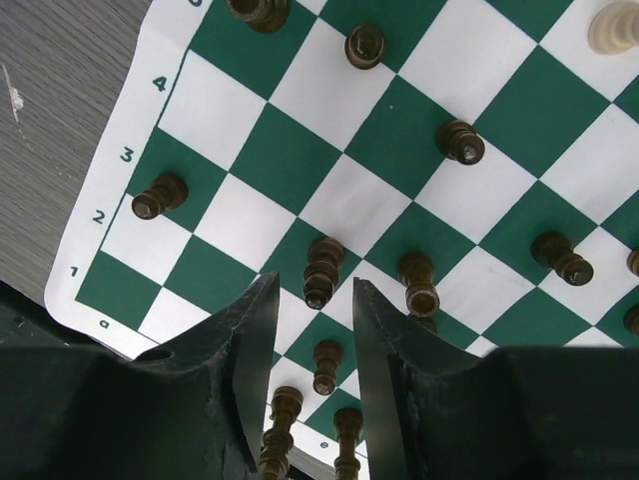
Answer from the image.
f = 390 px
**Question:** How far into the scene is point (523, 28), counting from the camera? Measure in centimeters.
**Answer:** Approximately 14 centimeters.

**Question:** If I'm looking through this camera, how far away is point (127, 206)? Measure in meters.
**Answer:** I'd estimate 0.19 meters.

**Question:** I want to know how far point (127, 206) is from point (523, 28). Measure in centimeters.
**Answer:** That's roughly 18 centimeters.

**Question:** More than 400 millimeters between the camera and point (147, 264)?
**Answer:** no

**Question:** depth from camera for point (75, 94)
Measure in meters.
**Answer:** About 0.17 meters from the camera.

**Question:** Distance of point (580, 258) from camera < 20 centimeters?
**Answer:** yes

